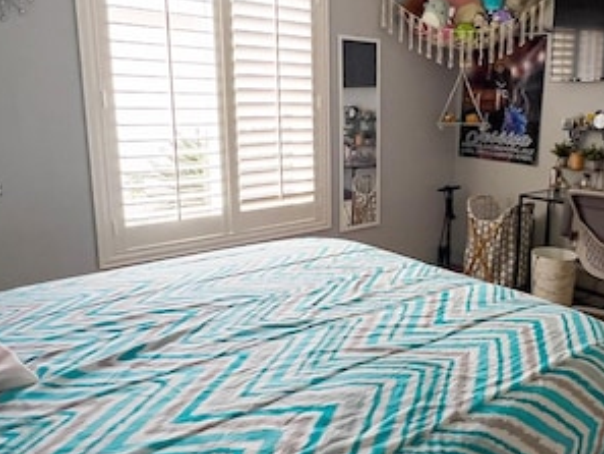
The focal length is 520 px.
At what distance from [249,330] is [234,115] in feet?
5.90

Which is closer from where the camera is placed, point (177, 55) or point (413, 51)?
point (177, 55)

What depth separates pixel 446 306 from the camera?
57.4 inches

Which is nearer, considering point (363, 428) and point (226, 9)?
point (363, 428)

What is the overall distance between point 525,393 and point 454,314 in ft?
1.29

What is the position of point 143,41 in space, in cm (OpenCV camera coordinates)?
(-73, -91, 264)

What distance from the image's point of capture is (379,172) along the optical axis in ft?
11.8

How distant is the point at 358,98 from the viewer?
3.38 metres

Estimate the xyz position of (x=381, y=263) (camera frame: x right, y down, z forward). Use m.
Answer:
(0.30, 0.13, 1.87)

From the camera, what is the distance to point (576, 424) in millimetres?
1031

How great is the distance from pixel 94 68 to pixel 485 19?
233 cm

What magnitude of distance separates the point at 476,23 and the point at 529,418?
9.60 feet

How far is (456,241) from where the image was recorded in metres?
4.06

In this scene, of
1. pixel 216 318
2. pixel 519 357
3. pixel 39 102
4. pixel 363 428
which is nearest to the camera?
pixel 363 428

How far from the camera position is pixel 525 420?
3.22 ft

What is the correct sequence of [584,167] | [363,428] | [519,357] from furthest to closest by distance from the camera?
[584,167], [519,357], [363,428]

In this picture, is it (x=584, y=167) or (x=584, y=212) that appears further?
(x=584, y=167)

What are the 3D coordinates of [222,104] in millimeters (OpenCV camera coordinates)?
(-390, -668, 2892)

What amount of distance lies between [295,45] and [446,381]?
2.45 metres

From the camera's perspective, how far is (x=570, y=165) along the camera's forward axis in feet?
10.1

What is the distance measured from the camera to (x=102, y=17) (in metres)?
2.55

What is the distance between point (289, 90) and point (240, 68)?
0.33 meters

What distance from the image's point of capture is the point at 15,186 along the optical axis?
2524 mm
